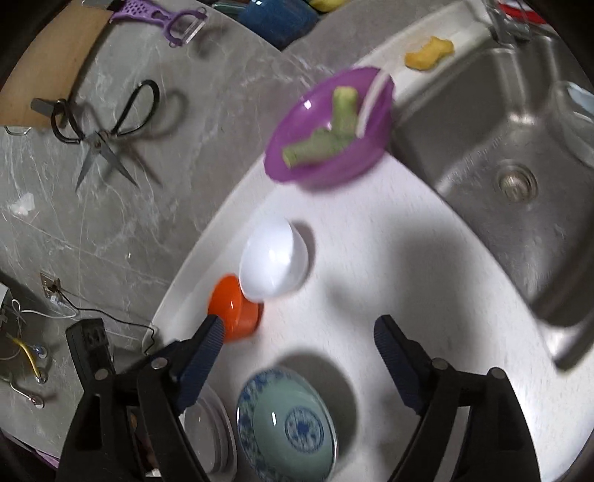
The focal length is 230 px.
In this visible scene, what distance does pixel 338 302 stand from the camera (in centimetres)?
23.9

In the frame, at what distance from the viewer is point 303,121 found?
340mm

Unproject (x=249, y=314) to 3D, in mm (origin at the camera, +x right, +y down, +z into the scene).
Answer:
(-66, 85, 310)

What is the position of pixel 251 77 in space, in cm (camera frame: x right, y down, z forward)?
(-7.4, -29.0, 28.2)

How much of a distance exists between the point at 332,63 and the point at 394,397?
0.480 metres

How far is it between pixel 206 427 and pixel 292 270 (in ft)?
1.072

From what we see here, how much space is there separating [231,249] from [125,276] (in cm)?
33.8

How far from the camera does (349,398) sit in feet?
0.609

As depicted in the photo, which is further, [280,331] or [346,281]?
[280,331]

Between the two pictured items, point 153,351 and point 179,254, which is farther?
point 153,351

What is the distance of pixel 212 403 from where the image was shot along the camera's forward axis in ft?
1.003

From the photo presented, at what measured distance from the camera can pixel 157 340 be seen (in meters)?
0.696

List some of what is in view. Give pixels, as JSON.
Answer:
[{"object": "orange bowl", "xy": [233, 307]}, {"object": "sink", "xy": [512, 156]}]

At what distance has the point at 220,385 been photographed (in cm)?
33.9

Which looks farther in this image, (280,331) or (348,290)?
(280,331)

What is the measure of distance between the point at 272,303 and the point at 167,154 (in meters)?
0.317

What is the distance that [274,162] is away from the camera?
0.324m

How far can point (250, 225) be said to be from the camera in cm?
44.4
